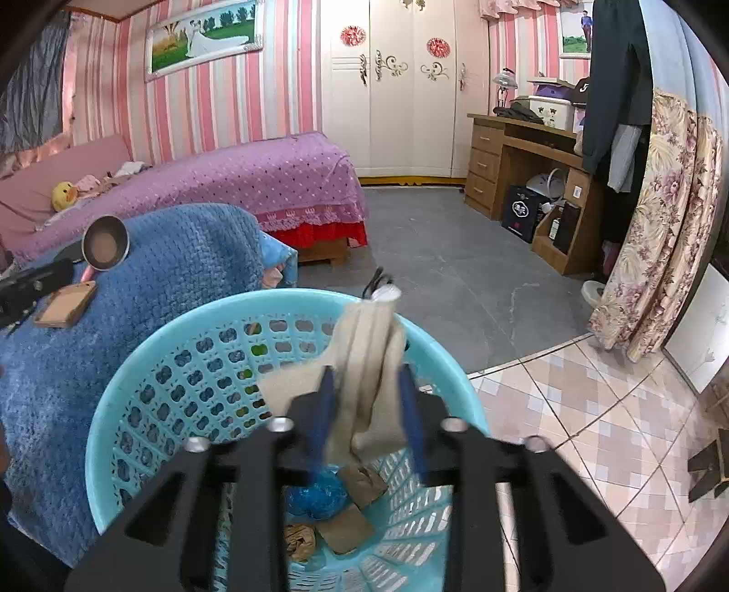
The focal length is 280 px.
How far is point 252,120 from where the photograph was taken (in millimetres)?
2247

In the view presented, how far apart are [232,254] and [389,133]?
2.214 m

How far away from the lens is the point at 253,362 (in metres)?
0.241

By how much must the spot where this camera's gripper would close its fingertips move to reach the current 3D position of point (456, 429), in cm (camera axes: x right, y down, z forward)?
(2.6, 0.3, -5.5)

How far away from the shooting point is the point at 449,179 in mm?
2430

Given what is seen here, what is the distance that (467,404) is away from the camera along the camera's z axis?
0.136 meters

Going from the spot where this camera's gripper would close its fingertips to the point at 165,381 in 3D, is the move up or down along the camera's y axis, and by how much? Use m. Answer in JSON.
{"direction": "down", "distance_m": 0.032}

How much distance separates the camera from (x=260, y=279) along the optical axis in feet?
1.348

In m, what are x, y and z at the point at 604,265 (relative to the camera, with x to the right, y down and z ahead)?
(1.289, -0.179, 1.094)

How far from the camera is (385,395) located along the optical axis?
0.382ft

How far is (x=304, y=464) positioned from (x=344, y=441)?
0.054m

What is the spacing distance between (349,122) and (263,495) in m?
2.441

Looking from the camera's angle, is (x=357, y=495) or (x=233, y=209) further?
(x=233, y=209)

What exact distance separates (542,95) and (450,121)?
0.997 meters

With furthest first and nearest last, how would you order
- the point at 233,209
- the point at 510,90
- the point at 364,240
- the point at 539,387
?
1. the point at 510,90
2. the point at 364,240
3. the point at 539,387
4. the point at 233,209

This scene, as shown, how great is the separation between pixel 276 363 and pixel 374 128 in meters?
2.345

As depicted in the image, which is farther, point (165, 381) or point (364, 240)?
point (364, 240)

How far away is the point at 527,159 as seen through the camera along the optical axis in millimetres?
1474

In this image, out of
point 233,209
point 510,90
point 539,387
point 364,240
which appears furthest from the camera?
point 510,90

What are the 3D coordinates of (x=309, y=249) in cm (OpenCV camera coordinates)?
(-22.9, -20.4, 113.0)

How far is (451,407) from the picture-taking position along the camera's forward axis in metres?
0.146

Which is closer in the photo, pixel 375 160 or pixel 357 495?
pixel 357 495

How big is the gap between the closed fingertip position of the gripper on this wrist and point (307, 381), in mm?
33

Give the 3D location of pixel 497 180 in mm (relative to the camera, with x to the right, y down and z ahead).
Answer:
(877, -786, 1593)

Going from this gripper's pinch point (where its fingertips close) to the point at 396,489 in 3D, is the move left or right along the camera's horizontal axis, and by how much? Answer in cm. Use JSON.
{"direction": "right", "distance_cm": 3.1}

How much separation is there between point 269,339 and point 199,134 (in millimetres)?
3060

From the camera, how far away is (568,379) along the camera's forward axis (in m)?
0.704
